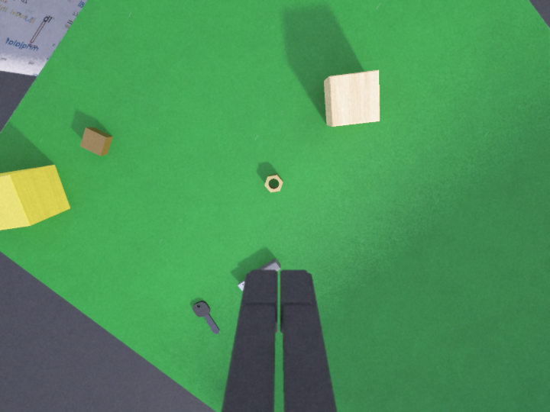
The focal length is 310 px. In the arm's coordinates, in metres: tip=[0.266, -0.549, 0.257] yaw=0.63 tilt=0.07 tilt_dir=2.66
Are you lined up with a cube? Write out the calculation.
Cube: pixel (352, 98)
Spot straight below the gripper: (284, 174)
Error right in the picture: about 0.055 m
Error up in the picture: about 0.069 m
Picture right, in the arm's axes = (cos(yaw), sin(yaw)) = (cos(0.63), sin(0.63)) = (0.808, 0.589)
Picture up, in the arm's axes = (-sin(yaw), cos(yaw)) = (-0.589, 0.808)
Move = error right * picture right + error up * picture up = 0.055 * (0.808, 0.589) + 0.069 * (-0.589, 0.808) = (0.004, 0.088) m
New position = tip + move = (0.266, -0.549) + (0.004, 0.088) = (0.270, -0.461) m
Length of the move = sqrt(0.004^2 + 0.088^2) = 0.088 m
Lined up (within 0.02 m)? 0.088 >= 0.02, so no
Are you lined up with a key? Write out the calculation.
Key: pixel (205, 313)
Spot straight below the gripper: (284, 174)
Error right in the picture: about -0.091 m
Error up in the picture: about -0.160 m
Picture right, in the arm's axes = (cos(yaw), sin(yaw)) = (cos(0.63), sin(0.63)) = (0.808, 0.589)
Picture up, in the arm's axes = (-sin(yaw), cos(yaw)) = (-0.589, 0.808)
Move = error right * picture right + error up * picture up = -0.091 * (0.808, 0.589) + (-0.160) * (-0.589, 0.808) = (0.021, -0.183) m
New position = tip + move = (0.266, -0.549) + (0.021, -0.183) = (0.287, -0.732) m
Length of the move = sqrt(0.021^2 + (-0.183)^2) = 0.184 m
Lined up (within 0.02 m)? 0.184 >= 0.02, so no
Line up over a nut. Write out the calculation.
Nut: pixel (271, 188)
Spot straight below the gripper: (284, 174)
Error right in the picture: about -0.013 m
Error up in the picture: about -0.013 m
Picture right, in the arm's axes = (cos(yaw), sin(yaw)) = (cos(0.63), sin(0.63)) = (0.808, 0.589)
Picture up, in the arm's axes = (-sin(yaw), cos(yaw)) = (-0.589, 0.808)
Move = error right * picture right + error up * picture up = -0.013 * (0.808, 0.589) + (-0.013) * (-0.589, 0.808) = (-0.003, -0.018) m
New position = tip + move = (0.266, -0.549) + (-0.003, -0.018) = (0.263, -0.567) m
Length of the move = sqrt((-0.003)^2 + (-0.018)^2) = 0.018 m
Lined up already (within 0.02 m)? 0.018 < 0.02, so yes
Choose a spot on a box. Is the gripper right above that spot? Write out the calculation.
Box: pixel (30, 196)
Spot straight below the gripper: (284, 174)
Error right in the picture: about -0.230 m
Error up in the picture: about -0.012 m
Picture right, in the arm's axes = (cos(yaw), sin(yaw)) = (cos(0.63), sin(0.63)) = (0.808, 0.589)
Picture up, in the arm's axes = (-sin(yaw), cos(yaw)) = (-0.589, 0.808)
Move = error right * picture right + error up * picture up = -0.230 * (0.808, 0.589) + (-0.012) * (-0.589, 0.808) = (-0.179, -0.145) m
New position = tip + move = (0.266, -0.549) + (-0.179, -0.145) = (0.087, -0.694) m
Length of the move = sqrt((-0.179)^2 + (-0.145)^2) = 0.230 m
Lined up (within 0.02 m)? 0.230 >= 0.02, so no
